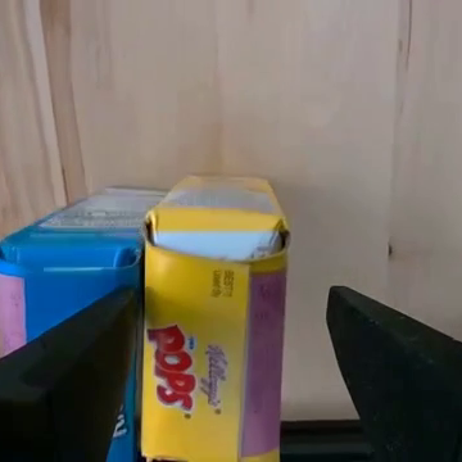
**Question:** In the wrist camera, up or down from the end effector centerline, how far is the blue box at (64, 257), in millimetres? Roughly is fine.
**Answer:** up 10 mm

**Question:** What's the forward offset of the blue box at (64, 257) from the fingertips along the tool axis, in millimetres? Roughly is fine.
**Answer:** 9 mm

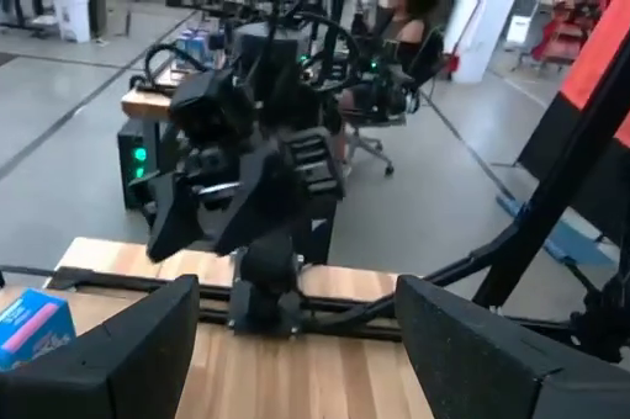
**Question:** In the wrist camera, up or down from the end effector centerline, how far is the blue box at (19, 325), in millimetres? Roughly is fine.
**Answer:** down 133 mm

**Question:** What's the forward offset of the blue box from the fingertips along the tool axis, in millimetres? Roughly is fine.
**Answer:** 179 mm

